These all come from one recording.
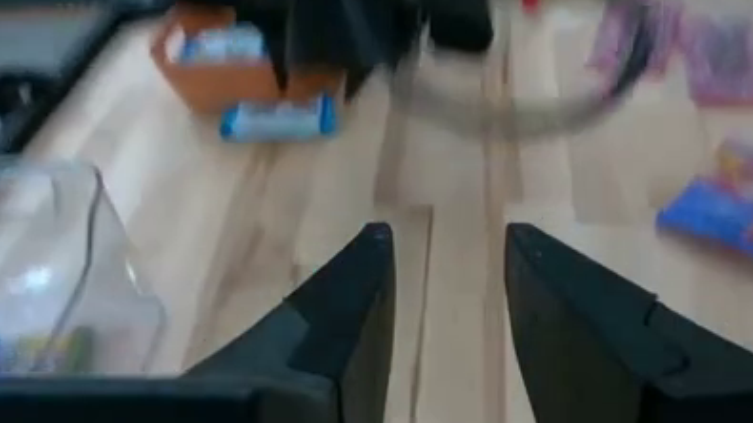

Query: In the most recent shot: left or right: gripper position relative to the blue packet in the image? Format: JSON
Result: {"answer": "left"}
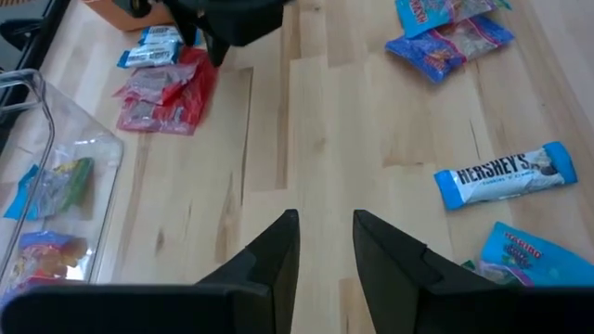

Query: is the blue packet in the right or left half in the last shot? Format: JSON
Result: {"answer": "right"}
